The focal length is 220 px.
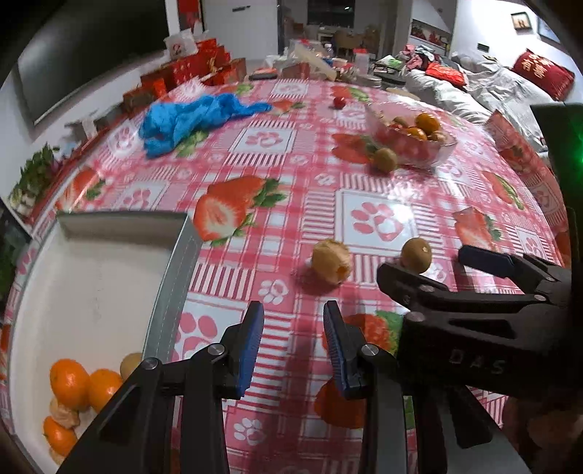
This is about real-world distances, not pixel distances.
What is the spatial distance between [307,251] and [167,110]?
1.212ft

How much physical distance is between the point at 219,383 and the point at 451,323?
8.3 cm

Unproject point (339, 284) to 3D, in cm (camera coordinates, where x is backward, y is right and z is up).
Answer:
(-15.1, 3.1, -2.4)

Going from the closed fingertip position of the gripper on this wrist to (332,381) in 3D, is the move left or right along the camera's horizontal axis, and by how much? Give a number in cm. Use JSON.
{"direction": "right", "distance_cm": 2.3}

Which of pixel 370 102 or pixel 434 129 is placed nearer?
pixel 434 129

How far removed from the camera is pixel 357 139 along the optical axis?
0.868ft

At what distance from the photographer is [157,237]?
0.160 meters

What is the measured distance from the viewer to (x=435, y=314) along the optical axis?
6.9cm

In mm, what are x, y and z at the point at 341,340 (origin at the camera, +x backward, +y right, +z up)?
(-81, 18, -35)

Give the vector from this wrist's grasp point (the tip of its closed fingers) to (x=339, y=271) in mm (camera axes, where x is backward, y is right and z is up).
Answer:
(-6, 28, 22)

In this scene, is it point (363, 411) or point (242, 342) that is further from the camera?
point (363, 411)

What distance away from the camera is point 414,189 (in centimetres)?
21.1

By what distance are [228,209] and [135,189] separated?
138 mm

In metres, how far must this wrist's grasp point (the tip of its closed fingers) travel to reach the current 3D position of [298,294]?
0.018

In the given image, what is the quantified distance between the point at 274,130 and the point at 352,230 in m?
0.190

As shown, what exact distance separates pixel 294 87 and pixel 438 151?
0.348m

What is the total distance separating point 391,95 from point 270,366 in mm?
554

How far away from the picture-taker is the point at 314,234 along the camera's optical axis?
175mm

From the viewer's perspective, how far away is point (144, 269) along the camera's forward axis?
5.92 inches

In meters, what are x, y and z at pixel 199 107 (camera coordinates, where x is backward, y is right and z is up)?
(-0.260, -0.137, 0.207)

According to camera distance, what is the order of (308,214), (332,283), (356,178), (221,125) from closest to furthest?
(332,283), (308,214), (356,178), (221,125)

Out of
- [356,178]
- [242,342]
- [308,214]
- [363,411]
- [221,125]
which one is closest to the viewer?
[242,342]

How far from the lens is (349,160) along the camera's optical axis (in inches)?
9.18

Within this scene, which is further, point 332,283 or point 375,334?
point 332,283

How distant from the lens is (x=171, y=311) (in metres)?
0.122

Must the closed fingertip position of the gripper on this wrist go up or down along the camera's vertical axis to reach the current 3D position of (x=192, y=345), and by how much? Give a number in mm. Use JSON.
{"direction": "down", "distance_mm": 27}

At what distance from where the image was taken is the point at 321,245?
0.466ft
